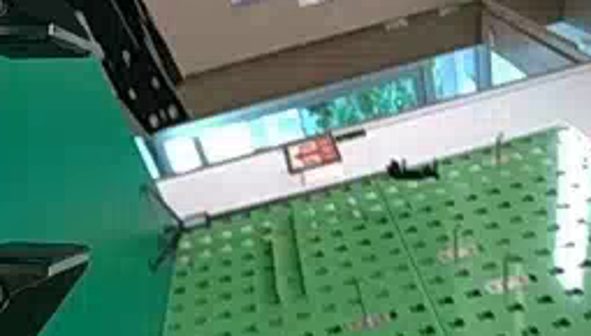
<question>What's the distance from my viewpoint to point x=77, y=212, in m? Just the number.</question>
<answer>0.764</answer>
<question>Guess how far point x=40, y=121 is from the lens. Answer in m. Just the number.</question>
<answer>0.710</answer>
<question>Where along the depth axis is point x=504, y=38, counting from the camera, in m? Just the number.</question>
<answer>2.378</answer>
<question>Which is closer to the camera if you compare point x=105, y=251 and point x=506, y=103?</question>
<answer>point x=105, y=251</answer>
